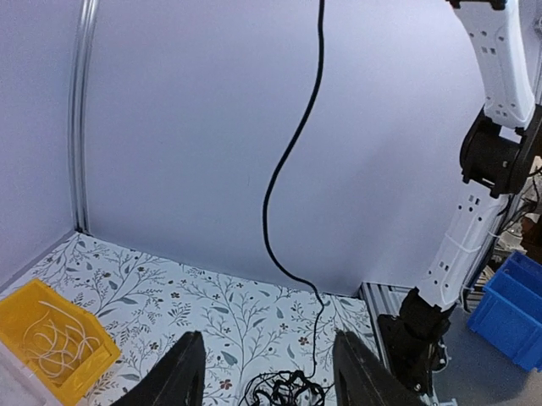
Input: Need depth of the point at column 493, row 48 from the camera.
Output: approx. 19.5 centimetres
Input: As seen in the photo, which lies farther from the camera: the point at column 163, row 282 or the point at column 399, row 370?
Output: the point at column 163, row 282
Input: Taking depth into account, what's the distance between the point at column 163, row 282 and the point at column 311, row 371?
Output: approx. 32.4 centimetres
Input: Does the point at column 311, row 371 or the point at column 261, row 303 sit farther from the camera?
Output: the point at column 261, row 303
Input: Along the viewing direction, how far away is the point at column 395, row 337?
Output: approx. 43.8 centimetres
